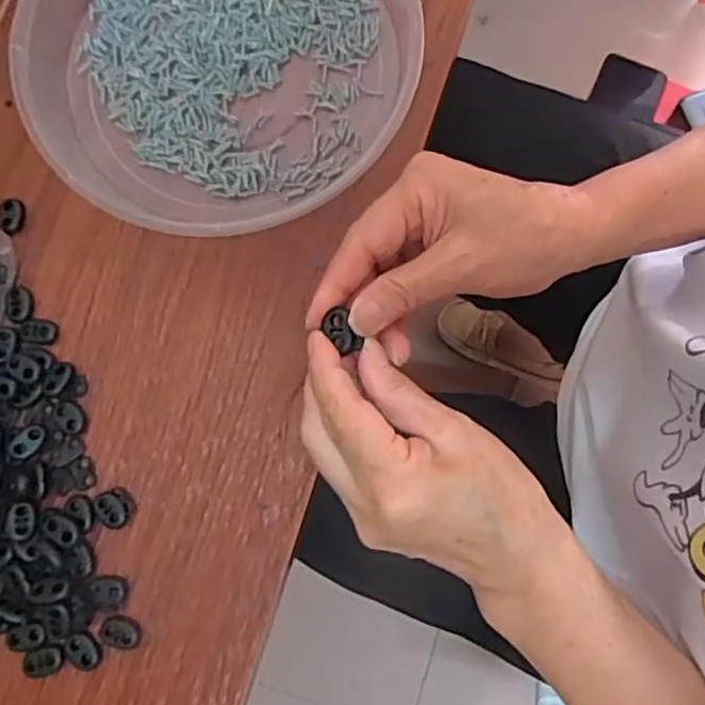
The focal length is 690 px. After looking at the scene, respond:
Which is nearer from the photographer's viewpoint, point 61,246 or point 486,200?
point 486,200

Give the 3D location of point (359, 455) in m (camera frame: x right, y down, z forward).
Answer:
(0.004, 0.040, 0.276)

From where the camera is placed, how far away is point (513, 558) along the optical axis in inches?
11.33

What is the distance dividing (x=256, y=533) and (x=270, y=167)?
0.715ft

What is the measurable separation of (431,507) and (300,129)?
26.9 cm

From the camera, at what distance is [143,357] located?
0.435 metres

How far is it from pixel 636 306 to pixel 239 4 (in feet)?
1.016

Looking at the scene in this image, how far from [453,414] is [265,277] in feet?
0.588

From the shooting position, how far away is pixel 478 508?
0.275 m

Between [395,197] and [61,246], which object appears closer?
[395,197]

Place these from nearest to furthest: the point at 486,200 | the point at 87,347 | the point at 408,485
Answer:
the point at 408,485 < the point at 486,200 < the point at 87,347

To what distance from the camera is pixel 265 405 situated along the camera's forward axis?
0.418 meters

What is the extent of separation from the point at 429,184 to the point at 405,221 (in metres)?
0.019

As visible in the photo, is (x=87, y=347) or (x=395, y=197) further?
(x=87, y=347)

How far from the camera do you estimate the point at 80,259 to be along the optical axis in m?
0.446

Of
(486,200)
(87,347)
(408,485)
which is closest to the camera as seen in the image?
(408,485)

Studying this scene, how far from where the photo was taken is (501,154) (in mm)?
492

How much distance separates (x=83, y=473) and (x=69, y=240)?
0.140m

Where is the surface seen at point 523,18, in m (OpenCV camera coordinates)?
(0.278, -0.536, 1.077)

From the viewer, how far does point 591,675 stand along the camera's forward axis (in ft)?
0.930

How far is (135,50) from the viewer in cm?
45.9

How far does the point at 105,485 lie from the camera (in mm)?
420

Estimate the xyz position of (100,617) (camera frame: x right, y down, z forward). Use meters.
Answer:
(-0.133, 0.144, 0.405)
